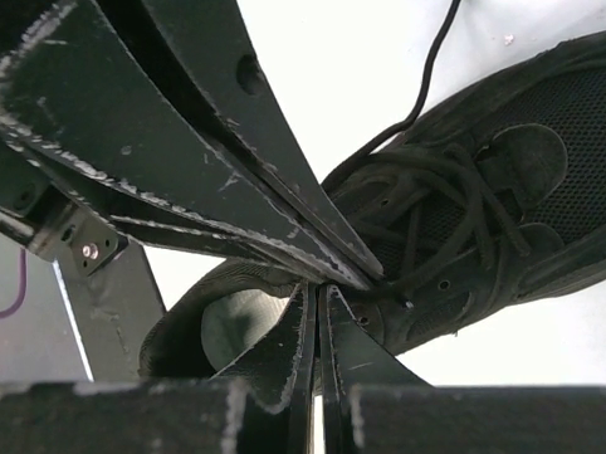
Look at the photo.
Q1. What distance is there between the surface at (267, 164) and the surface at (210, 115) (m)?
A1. 0.018 m

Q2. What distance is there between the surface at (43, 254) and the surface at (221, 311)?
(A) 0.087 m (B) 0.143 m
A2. B

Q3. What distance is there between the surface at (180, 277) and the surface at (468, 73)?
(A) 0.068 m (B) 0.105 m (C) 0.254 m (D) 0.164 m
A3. C

